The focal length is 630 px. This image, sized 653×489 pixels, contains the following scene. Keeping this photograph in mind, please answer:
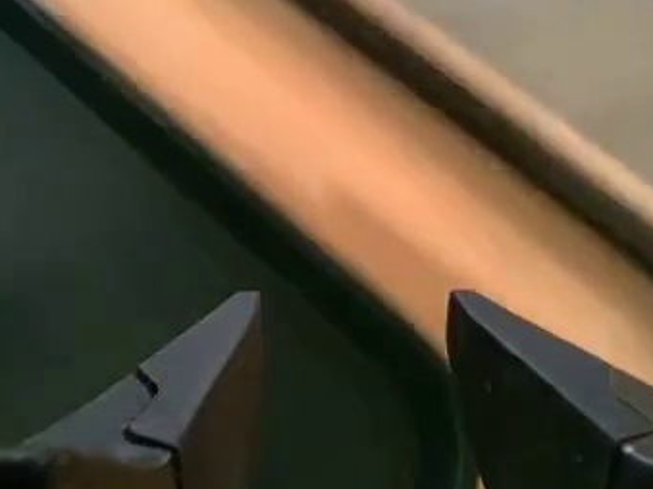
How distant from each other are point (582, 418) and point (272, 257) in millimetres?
228

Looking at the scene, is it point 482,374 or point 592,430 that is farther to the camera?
point 482,374

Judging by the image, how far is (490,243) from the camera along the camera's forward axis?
0.309 meters

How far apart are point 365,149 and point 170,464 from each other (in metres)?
0.270

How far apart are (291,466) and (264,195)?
0.121 metres

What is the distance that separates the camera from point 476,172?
1.053 ft

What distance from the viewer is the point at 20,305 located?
0.873 ft

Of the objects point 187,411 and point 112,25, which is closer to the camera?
point 187,411

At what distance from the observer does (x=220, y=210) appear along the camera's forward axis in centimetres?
29.3

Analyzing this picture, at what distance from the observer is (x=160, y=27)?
1.065 ft

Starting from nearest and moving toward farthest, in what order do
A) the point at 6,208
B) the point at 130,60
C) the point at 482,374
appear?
1. the point at 482,374
2. the point at 6,208
3. the point at 130,60

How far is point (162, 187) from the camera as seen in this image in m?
0.294

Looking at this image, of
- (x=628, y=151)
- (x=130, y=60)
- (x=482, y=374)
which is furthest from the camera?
(x=628, y=151)

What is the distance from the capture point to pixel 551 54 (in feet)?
4.653

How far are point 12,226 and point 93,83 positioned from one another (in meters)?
0.078

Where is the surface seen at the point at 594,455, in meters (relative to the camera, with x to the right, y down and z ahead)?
(0.027, 0.021, 0.065)

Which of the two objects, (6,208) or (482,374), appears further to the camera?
(6,208)

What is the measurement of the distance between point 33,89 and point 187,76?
76 millimetres

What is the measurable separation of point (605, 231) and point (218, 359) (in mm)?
282

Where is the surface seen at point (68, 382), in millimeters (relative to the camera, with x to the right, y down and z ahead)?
(-107, 57, 259)

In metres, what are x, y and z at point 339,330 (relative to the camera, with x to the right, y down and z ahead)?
(0.006, 0.038, 0.283)

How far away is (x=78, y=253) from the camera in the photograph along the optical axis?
277 mm

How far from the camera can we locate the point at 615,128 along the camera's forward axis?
1.376 m
